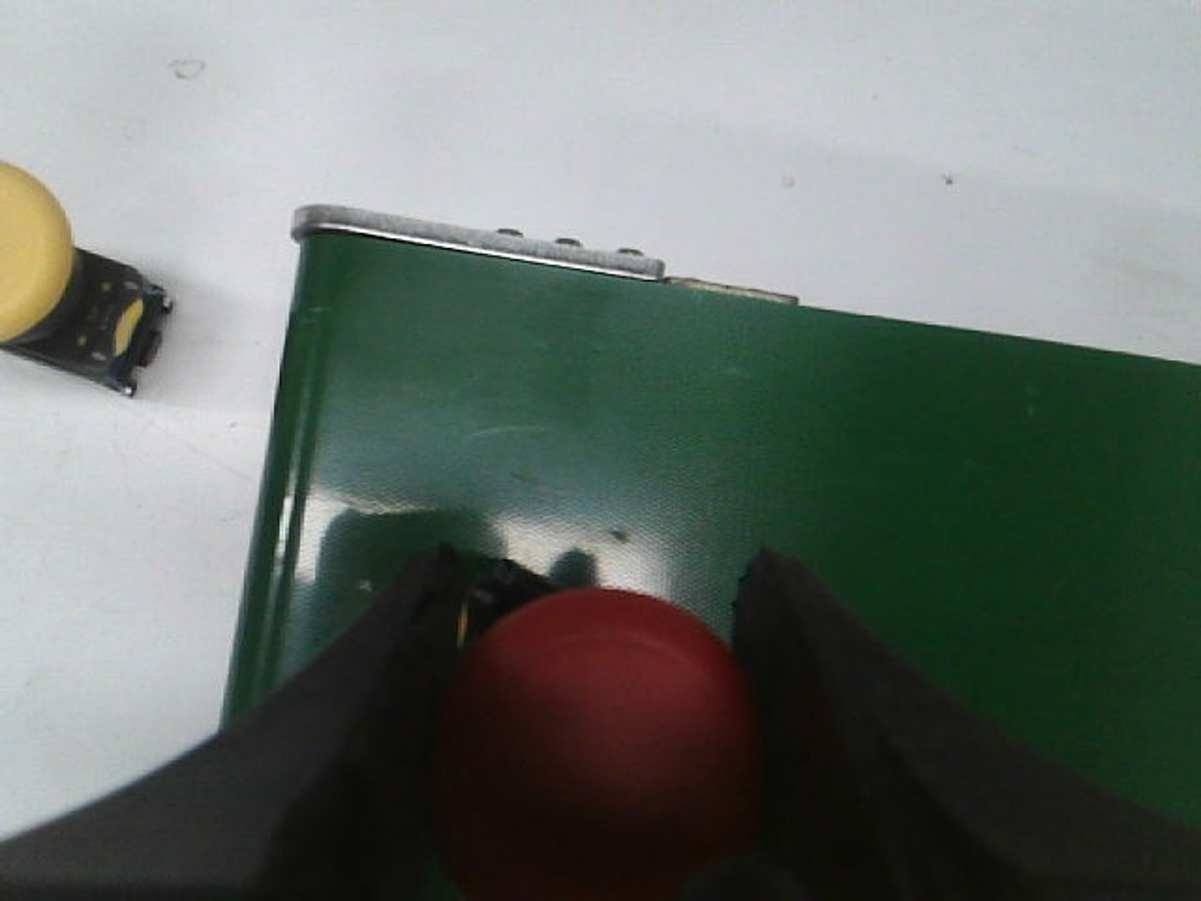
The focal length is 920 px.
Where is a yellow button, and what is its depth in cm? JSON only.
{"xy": [57, 273], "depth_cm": 18.0}
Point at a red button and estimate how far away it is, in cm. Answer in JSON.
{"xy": [597, 742], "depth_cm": 10.4}
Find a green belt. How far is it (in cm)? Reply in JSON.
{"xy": [901, 472], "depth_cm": 20.9}
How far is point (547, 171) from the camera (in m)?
0.28
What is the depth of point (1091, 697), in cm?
20.9
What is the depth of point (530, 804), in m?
0.10
